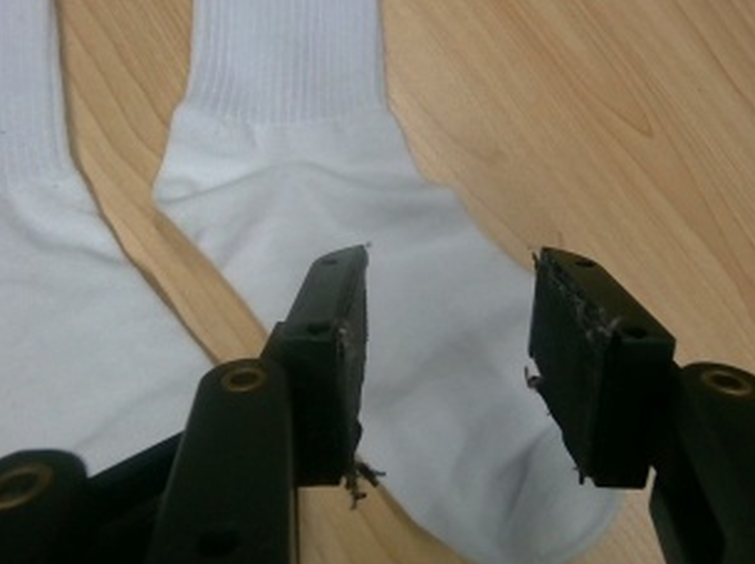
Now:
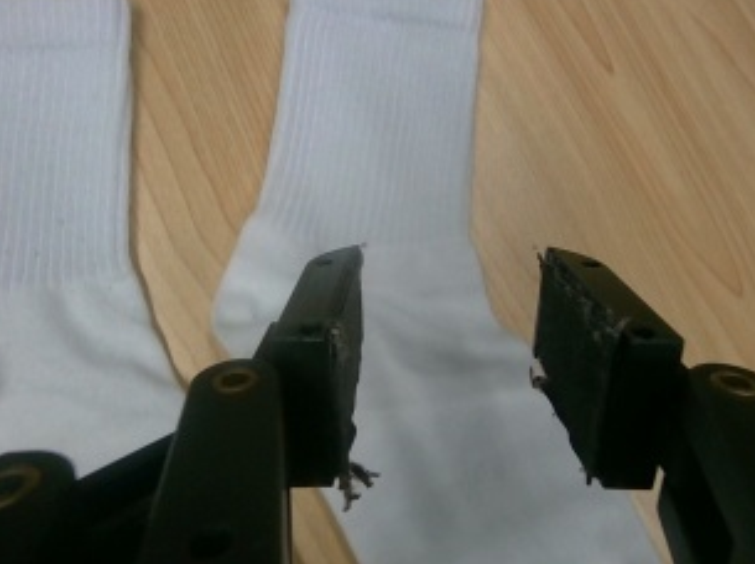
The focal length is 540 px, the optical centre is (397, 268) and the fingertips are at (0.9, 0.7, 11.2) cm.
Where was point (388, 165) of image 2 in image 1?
[304, 50]
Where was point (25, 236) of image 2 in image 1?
out of view
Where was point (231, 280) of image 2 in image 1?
[169, 166]
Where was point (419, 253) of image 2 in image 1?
[343, 123]
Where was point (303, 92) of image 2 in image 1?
out of view
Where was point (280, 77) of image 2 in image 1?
out of view
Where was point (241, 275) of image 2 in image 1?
[177, 160]
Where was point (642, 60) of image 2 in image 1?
out of view
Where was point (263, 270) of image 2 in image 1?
[197, 153]
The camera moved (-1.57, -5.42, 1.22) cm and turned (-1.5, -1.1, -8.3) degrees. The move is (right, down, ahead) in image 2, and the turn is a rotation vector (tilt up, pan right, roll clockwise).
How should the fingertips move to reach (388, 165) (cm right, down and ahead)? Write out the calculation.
Match in image 1: (304, 50)
Lens distortion: small
Without the rotation = (304, 50) rotated by (1.5, 1.1, 8.3) degrees = (347, 23)
Shift in y = 23 − 165 = -142 px
Pixels from centre = 23 − 268 = -245 px
Depth = (focal length × move down − pixels from centre × move ahead) / shift = (540 × (-5.42) − (-245) × 1.22) / (-142) = (-2926.8 − (-298.9)) / (-142) = -2627.9 / (-142) = 18.5 cm
Right of the camera = (x − centre x) × depth / focal length = (388 − 397) × 18.5 / 540 = -0.3 cm
Down from the camera = (y − centre y) × depth / focal length = (165 − 268) × 18.5 / 540 = -3.5 cm
From the fingertips = (right, down, depth) − fingertips = (-0.3, -3.5, 18.5) − (0.9, 0.7, 11.2) = (-1.2, -4.2, 7.3) cm
Is that point where the fingertips would close? no
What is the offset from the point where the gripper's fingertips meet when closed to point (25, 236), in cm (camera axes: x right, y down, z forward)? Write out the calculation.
Match in image 1: out of view, so can't triangulate
Depth ≈ 16.5 cm
Right of the camera = (x − centre x) × depth / focal length = (25 − 397) × 16.5 / 540 = -11.4 cm
Down from the camera = (y − centre y) × depth / focal length = (236 − 268) × 16.5 / 540 = -1.0 cm
From the fingertips = (right, down, depth) − fingertips = (-11.4, -1.0, 16.5) − (0.9, 0.7, 11.2) = (-12.3, -1.7, 5.3) cm
Is that point where the fingertips would close? no
